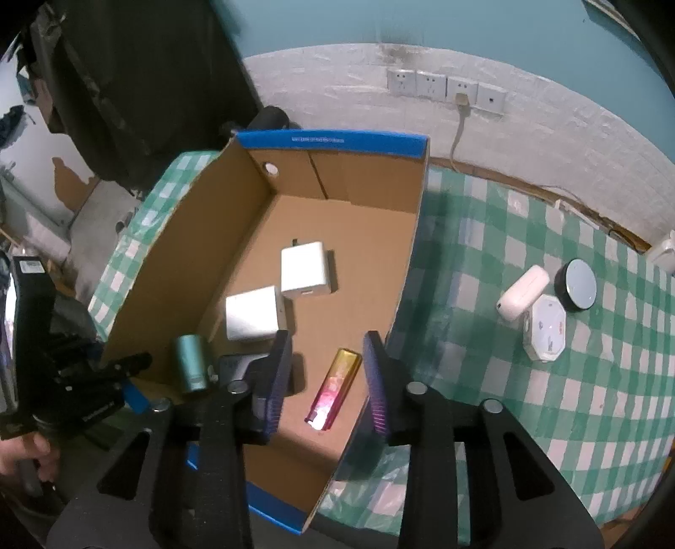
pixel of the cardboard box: (379, 243)
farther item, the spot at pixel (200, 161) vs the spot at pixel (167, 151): The spot at pixel (167, 151)
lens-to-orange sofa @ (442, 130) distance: Not visible
